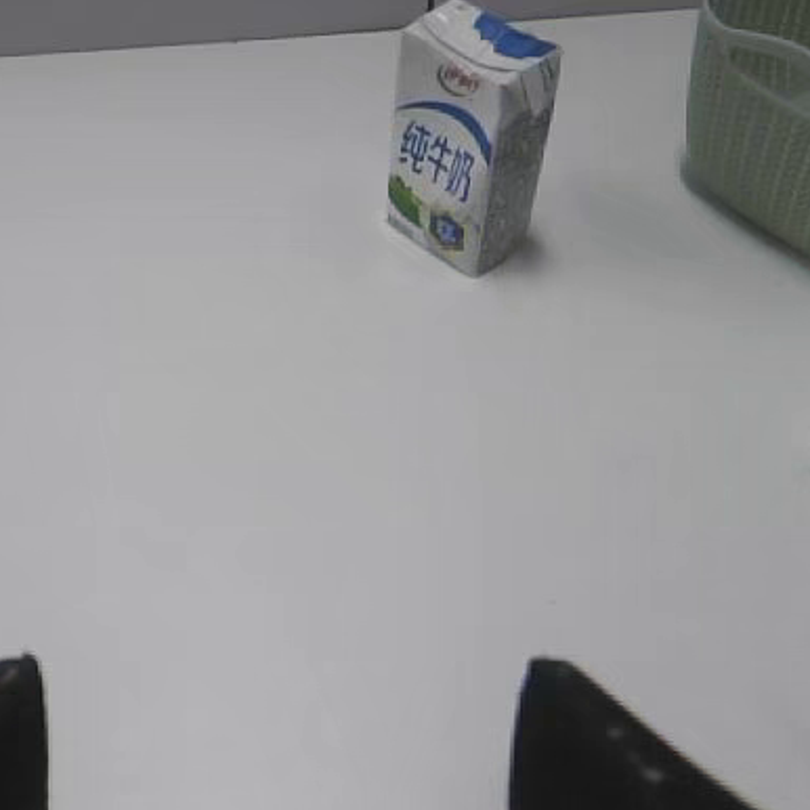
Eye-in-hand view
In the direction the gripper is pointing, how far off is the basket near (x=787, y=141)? 38cm
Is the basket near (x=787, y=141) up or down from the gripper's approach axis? Up
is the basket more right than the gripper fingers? Yes
